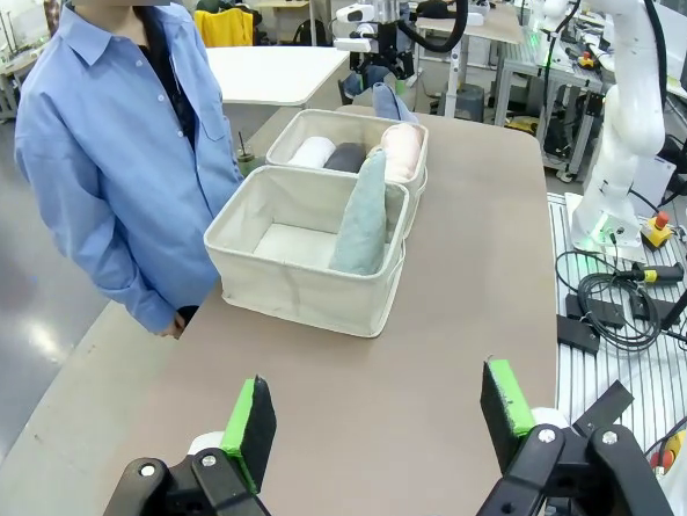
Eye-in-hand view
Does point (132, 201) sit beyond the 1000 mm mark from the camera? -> Nope
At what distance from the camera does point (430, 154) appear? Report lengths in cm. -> 100.1 cm
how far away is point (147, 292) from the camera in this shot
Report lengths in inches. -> 32.5 in
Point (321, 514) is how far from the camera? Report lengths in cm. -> 45.6 cm
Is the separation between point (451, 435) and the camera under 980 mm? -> Yep
